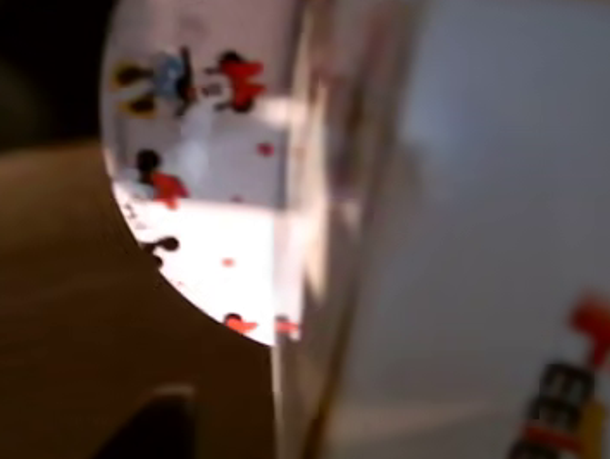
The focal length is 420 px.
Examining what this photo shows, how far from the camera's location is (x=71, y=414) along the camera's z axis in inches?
4.81

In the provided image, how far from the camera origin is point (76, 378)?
0.119m

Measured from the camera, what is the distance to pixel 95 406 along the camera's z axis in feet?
0.402

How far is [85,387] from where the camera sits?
0.120m

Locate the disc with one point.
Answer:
(202, 128)

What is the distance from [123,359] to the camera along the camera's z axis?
0.120m

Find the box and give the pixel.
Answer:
[524, 299]
